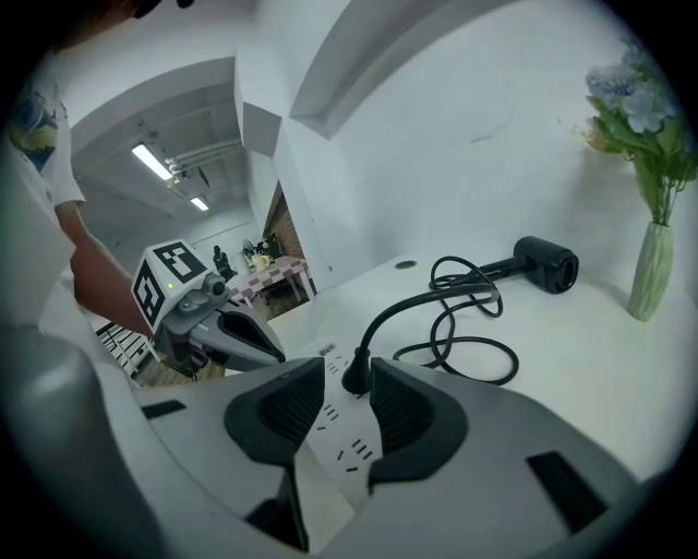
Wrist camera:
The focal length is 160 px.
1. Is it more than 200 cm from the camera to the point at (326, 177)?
No
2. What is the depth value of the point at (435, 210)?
Along the camera's viewing axis, the point at (435, 210) is 43.5 cm out.
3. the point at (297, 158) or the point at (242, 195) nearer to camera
Between the point at (297, 158) and the point at (242, 195), the one that comes first in depth is the point at (297, 158).
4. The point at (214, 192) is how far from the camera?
The point at (214, 192) appears at a camera distance of 390.5 cm.
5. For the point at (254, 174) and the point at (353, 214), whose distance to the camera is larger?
Looking at the point at (254, 174) and the point at (353, 214), the one further back is the point at (254, 174).
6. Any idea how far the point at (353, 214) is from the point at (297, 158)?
The actual distance between the point at (353, 214) and the point at (297, 158) is close to 37.7 cm.
